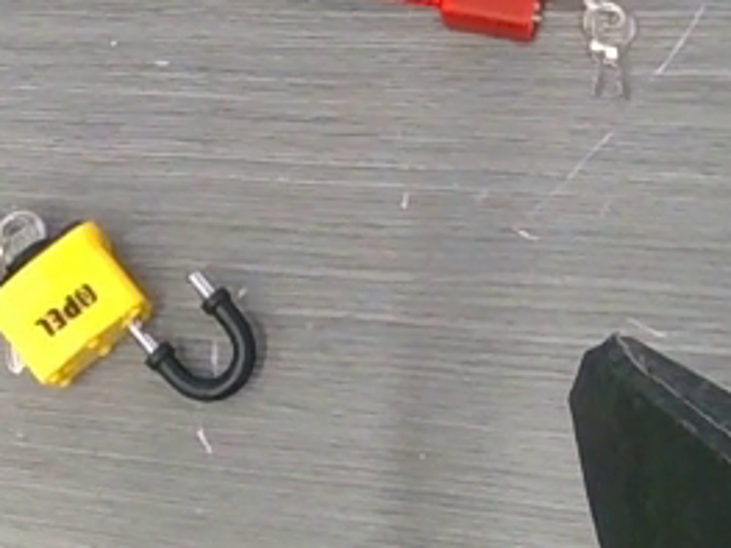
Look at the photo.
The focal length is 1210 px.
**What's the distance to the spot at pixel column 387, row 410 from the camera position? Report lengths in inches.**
15.4 inches

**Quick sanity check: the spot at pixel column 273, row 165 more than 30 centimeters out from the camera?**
yes

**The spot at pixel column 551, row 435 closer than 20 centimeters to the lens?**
no

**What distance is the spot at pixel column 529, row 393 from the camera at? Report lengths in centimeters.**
38.6 centimeters

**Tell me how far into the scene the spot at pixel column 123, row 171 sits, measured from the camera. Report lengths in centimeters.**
42.5 centimeters

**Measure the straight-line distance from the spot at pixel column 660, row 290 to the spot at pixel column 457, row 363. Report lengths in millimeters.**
67 millimeters

